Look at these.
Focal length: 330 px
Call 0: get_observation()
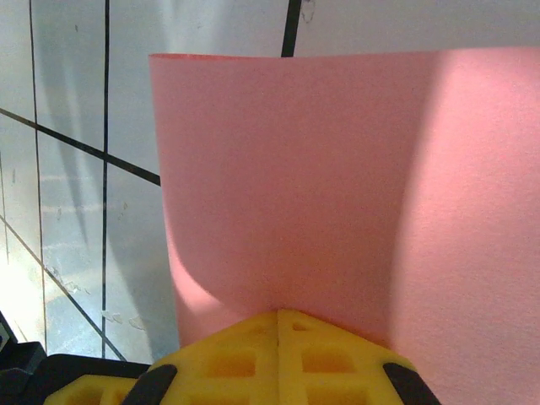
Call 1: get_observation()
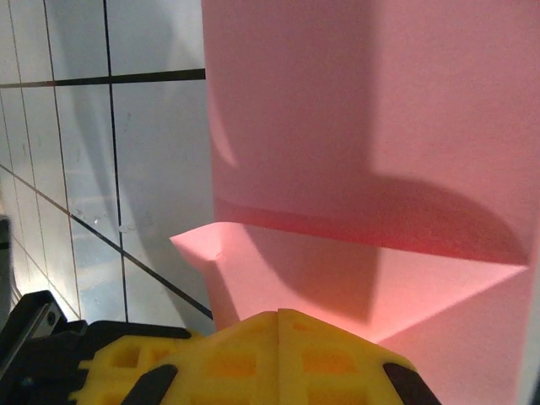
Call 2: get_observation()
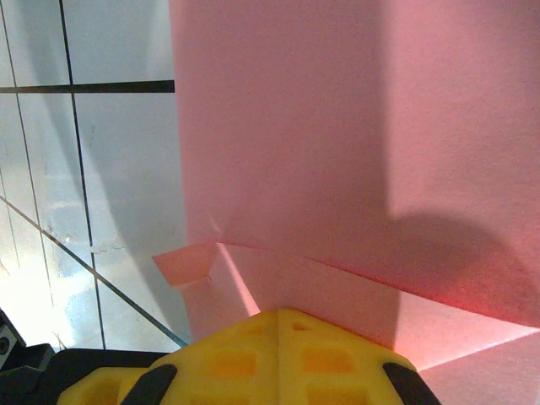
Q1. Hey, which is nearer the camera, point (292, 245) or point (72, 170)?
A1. Point (292, 245).

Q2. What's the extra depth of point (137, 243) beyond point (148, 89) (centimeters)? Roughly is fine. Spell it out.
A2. Three centimetres.

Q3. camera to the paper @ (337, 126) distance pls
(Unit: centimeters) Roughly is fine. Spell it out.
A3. Seven centimetres.

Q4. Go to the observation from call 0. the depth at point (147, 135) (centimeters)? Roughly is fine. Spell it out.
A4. Thirteen centimetres.

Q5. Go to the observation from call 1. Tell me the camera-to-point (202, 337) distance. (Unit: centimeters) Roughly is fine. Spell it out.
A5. Fourteen centimetres.

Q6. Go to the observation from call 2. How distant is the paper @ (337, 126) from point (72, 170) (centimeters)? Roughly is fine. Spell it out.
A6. Seventeen centimetres.

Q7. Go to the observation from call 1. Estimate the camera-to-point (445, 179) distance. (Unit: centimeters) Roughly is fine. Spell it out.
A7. Seven centimetres.

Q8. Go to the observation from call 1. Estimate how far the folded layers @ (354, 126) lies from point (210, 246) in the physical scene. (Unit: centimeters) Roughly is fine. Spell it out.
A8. Eight centimetres.

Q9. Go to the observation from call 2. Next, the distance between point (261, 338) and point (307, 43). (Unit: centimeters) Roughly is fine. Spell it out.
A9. Seven centimetres.

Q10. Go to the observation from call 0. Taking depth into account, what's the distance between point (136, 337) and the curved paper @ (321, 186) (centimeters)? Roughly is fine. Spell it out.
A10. Thirteen centimetres.

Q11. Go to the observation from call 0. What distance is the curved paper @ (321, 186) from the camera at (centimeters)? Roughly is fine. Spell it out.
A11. Eight centimetres.

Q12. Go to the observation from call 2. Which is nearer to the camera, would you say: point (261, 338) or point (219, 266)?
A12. Point (261, 338).

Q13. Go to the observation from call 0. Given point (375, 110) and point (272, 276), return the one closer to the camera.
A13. Point (375, 110).

